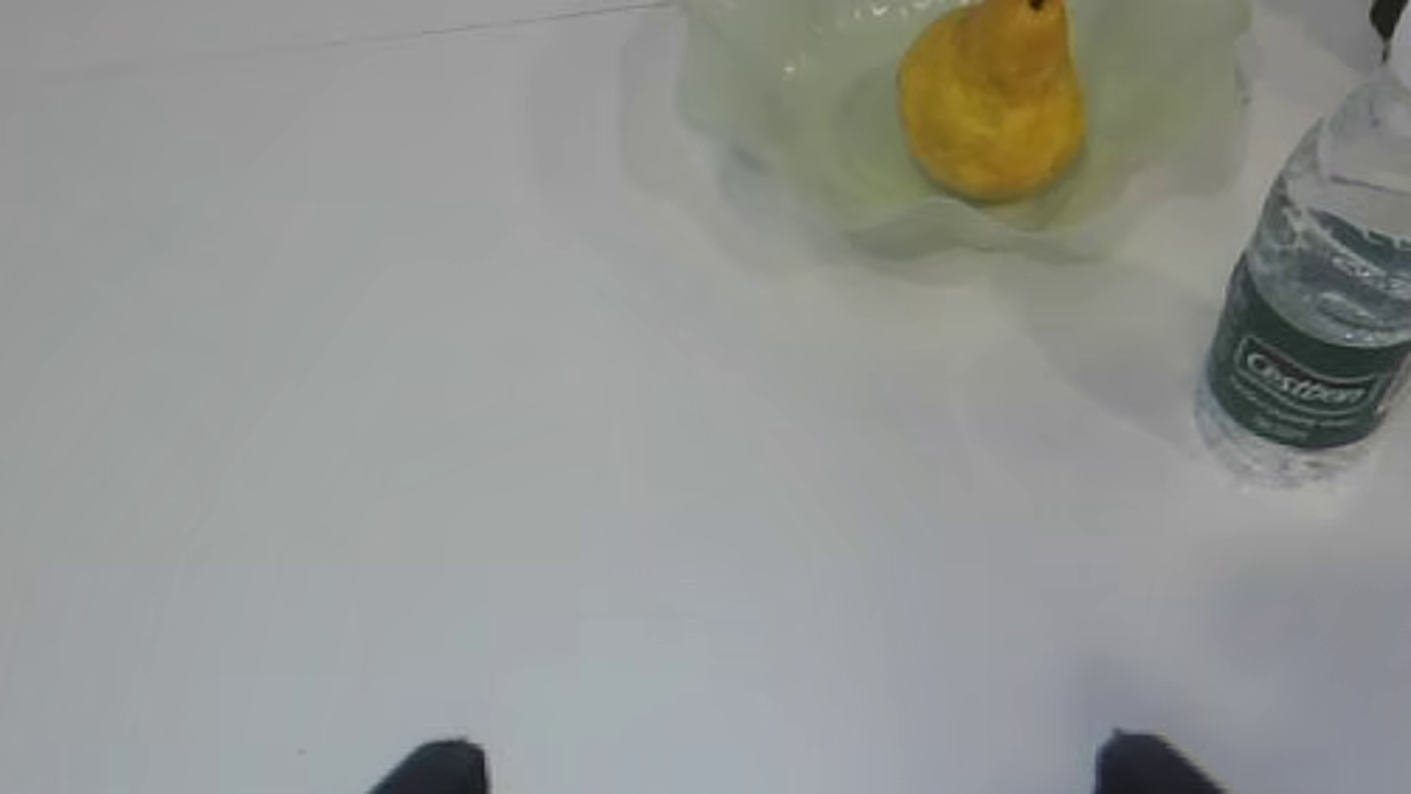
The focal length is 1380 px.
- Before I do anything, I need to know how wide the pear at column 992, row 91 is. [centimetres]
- 6.5 cm
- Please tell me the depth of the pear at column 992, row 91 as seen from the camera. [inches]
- 19.5 in
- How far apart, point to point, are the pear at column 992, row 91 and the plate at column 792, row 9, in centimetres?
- 11.8 cm
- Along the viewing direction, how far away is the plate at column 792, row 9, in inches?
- 22.6 in
